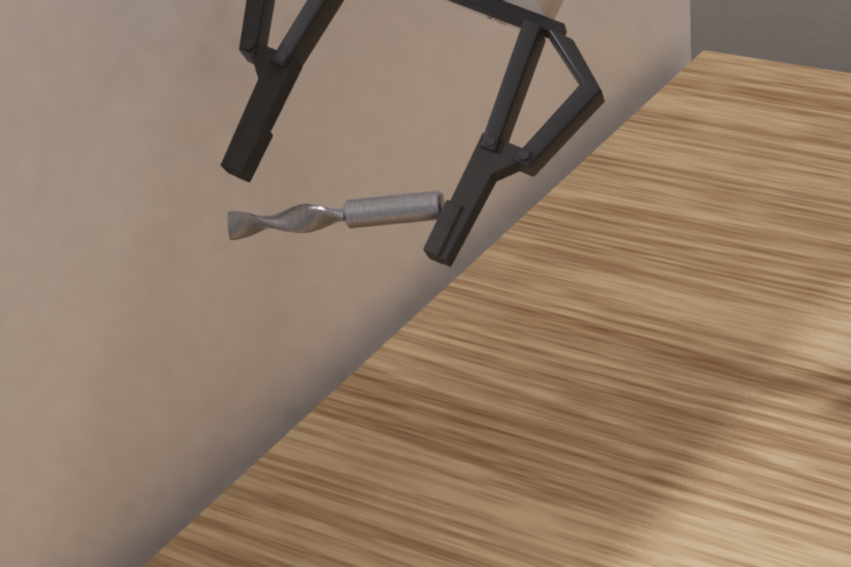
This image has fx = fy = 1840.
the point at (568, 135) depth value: 0.731 m
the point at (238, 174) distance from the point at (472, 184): 0.097 m
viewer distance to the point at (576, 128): 0.733 m
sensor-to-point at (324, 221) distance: 0.738 m
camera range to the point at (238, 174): 0.748 m
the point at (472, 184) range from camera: 0.725 m
